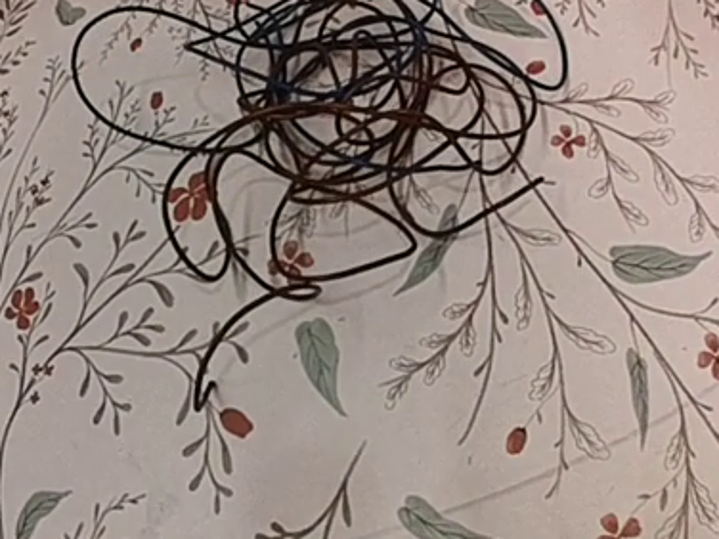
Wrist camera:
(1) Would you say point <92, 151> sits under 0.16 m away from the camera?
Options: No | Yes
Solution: No
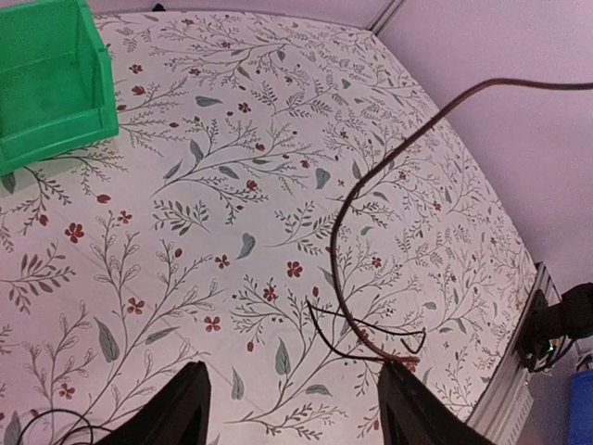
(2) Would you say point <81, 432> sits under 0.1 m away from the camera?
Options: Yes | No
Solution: No
